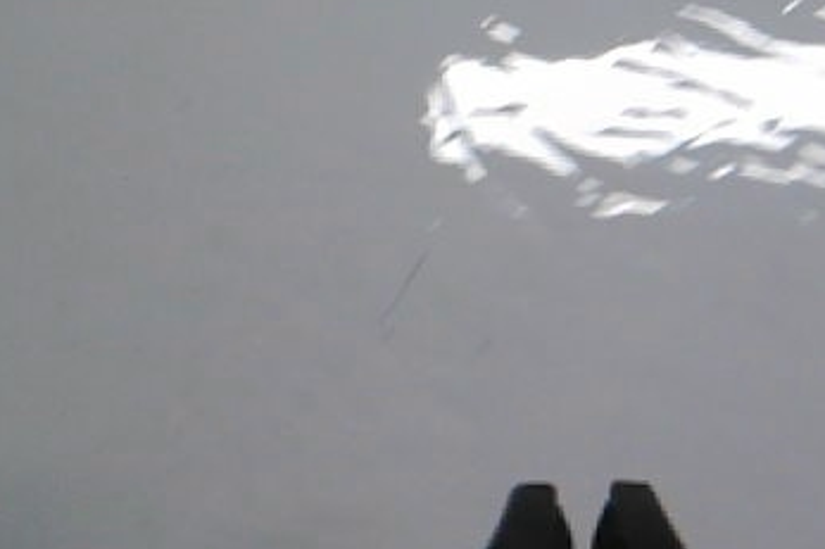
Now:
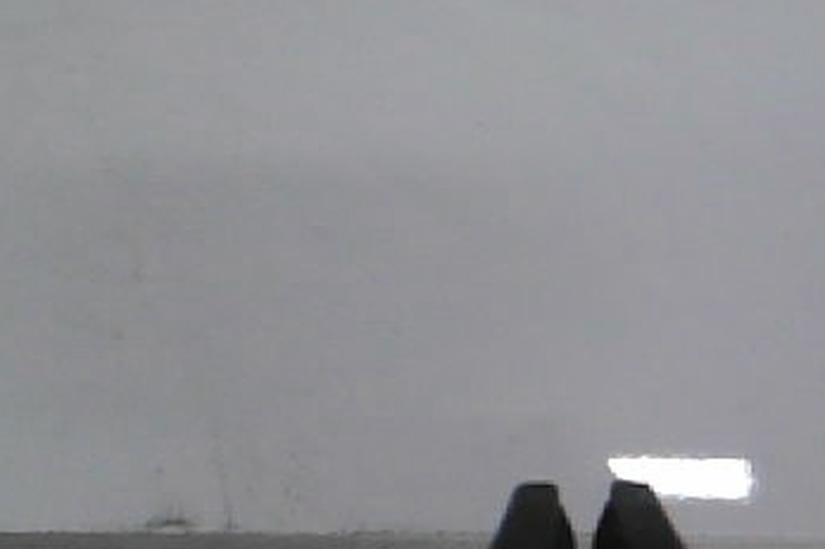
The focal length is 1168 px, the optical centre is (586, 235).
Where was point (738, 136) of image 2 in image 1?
out of view
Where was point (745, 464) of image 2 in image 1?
out of view
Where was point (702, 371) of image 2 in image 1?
out of view
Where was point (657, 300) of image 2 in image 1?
out of view
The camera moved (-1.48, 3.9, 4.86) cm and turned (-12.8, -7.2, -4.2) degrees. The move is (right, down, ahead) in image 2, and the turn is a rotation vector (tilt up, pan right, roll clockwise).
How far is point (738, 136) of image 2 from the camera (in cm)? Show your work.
Same point in image 1: out of view, so can't triangulate
Estimated depth ≈ 17.0 cm
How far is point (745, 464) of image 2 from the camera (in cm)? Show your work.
Same point in image 1: out of view, so can't triangulate
Estimated depth ≈ 16.4 cm
